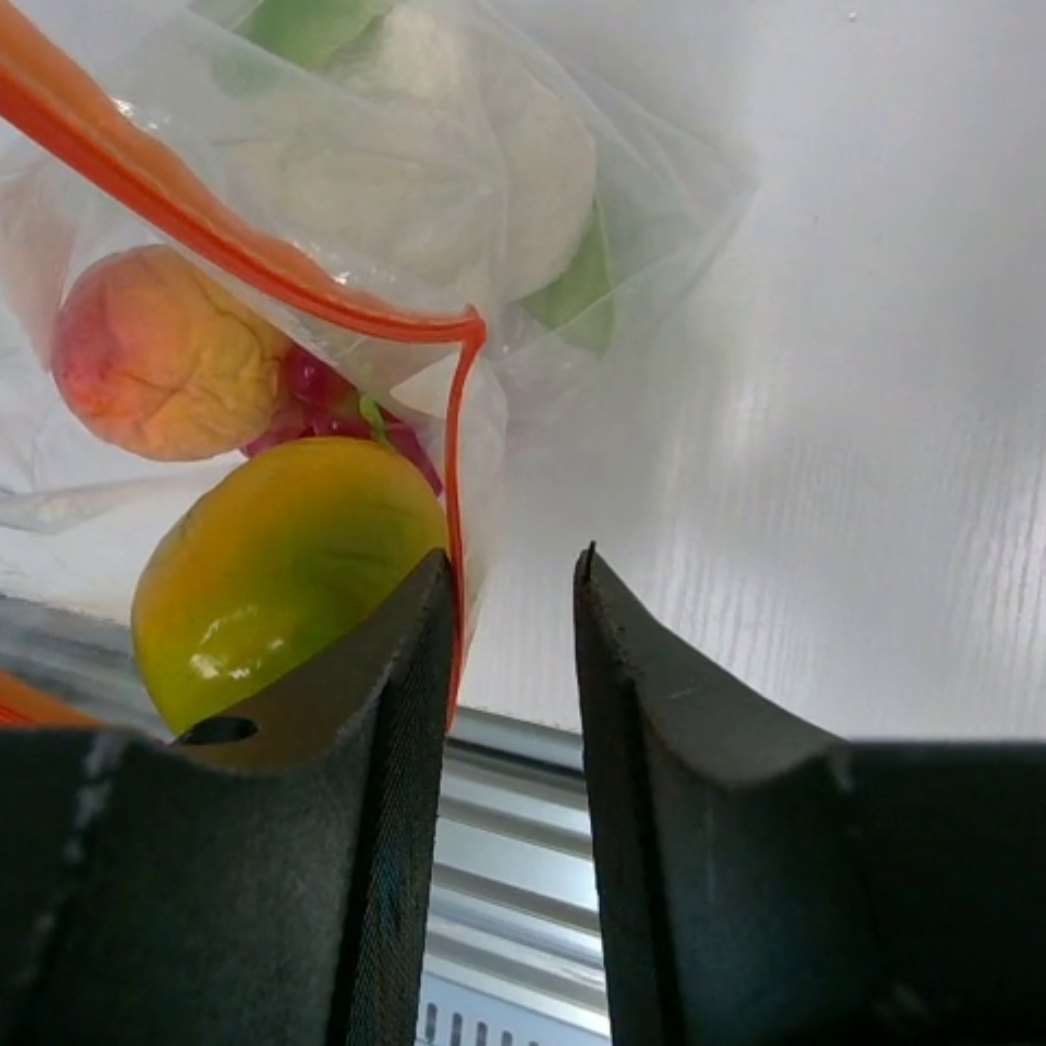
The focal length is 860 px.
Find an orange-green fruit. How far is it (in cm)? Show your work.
Location: (293, 550)
Edges: (136, 654), (414, 469)
Apparent size = sqrt((414 - 136)**2 + (654 - 469)**2) = 334 px
Real size ~ 6.8 cm
Depth = focal length * real size / apparent size = 860 * 6.8 / 334 = 17.5 cm
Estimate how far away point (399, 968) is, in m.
0.119
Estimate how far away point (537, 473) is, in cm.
31.0
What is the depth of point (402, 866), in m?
0.118
